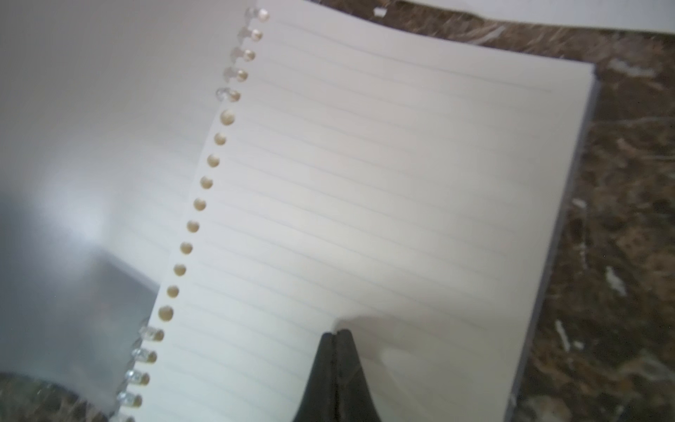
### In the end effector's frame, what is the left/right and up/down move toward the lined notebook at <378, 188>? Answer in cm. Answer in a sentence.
The gripper should go 1.7 centimetres to the right and 5.0 centimetres up.

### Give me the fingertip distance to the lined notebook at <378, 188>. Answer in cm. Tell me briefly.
6.2 centimetres, roughly.

